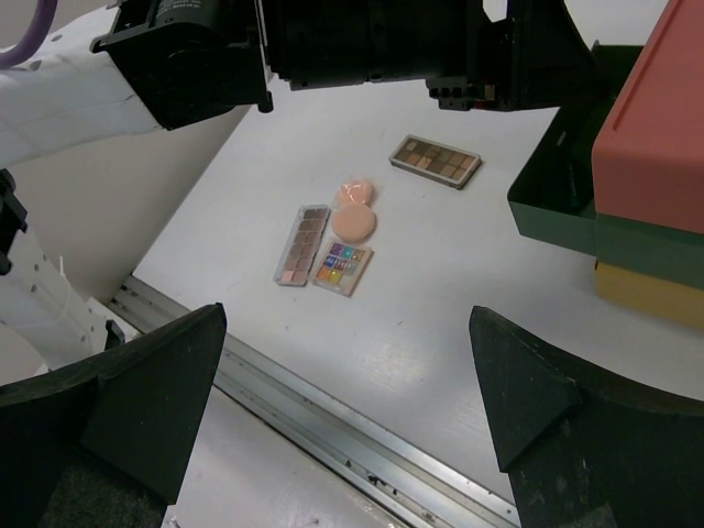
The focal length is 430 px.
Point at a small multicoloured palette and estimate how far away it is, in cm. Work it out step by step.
Location: (342, 268)
Endpoints: (329, 289), (351, 245)
Apparent size = √((351 - 329)² + (289 - 245)²) = 49 px
True size ≈ 6.8 cm
Distance = focal length × true size / apparent size = 430 × 6.8 / 49 = 59.7 cm
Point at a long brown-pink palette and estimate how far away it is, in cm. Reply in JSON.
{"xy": [304, 243], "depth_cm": 63.1}
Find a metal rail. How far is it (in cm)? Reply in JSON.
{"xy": [363, 440], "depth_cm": 45.5}
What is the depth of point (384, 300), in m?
0.526
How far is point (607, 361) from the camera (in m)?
0.388
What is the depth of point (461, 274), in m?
0.497
